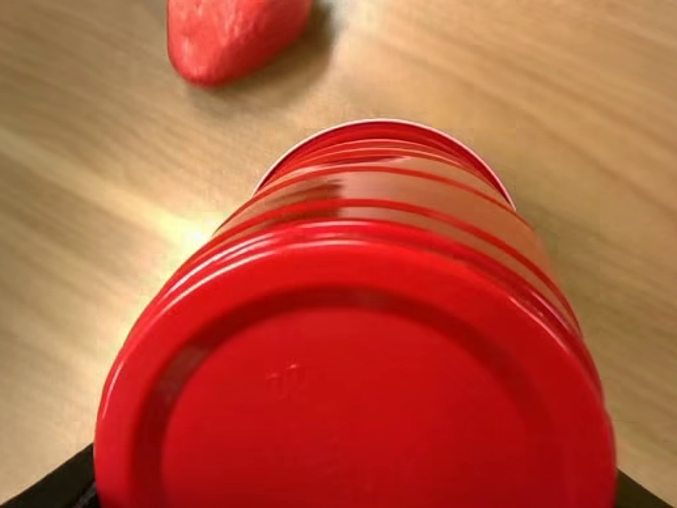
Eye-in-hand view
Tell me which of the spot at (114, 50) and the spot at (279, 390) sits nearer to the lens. the spot at (279, 390)
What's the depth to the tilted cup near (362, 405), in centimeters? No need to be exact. 6 centimeters
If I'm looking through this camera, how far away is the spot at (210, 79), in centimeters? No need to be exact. 22 centimeters
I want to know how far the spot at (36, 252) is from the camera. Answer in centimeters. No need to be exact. 25 centimeters
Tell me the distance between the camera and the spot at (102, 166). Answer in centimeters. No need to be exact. 25 centimeters
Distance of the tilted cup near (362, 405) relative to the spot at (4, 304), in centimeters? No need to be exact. 26 centimeters
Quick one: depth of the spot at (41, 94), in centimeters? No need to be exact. 26 centimeters
